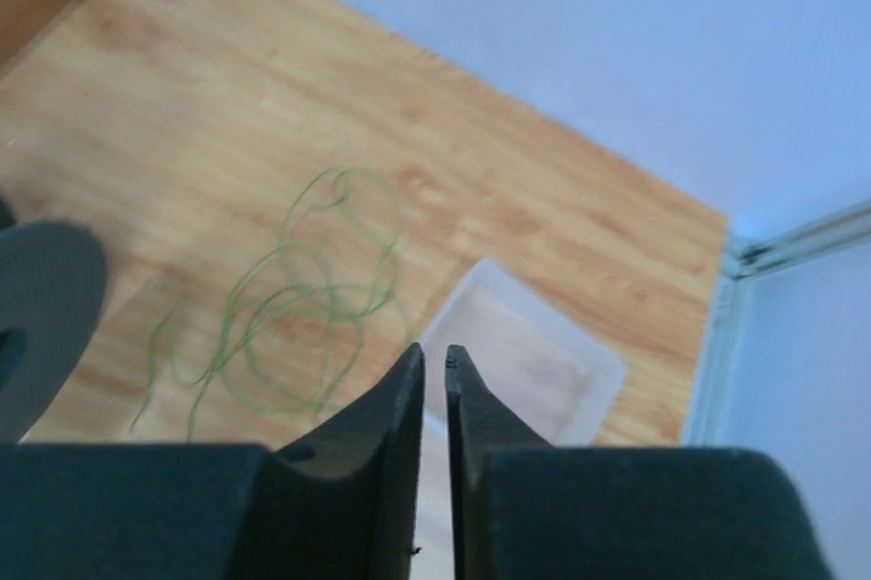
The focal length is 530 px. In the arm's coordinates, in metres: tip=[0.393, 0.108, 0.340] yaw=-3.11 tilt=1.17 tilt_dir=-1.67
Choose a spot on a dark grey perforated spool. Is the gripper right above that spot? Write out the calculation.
Dark grey perforated spool: pixel (28, 268)
Going straight down, the gripper lands at: (340, 414)
Offset right in the picture ≈ -0.188 m
Offset up in the picture ≈ 0.068 m
Picture right, in the arm's axes = (cos(yaw), sin(yaw)) = (cos(-3.11), sin(-3.11)) = (-1.000, -0.032)
Picture up, in the arm's axes = (-sin(yaw), cos(yaw)) = (0.032, -1.000)
Move = offset right × picture right + offset up × picture up = -0.188 × (-1.000, -0.032) + 0.068 × (0.032, -1.000) = (0.190, -0.062) m
New position = tip + move = (0.393, 0.108) + (0.190, -0.062) = (0.583, 0.046) m
Length of the move = √(0.190² + (-0.062)²) = 0.200 m
Lined up (within 0.02 m)? 0.200 ≥ 0.02, so no
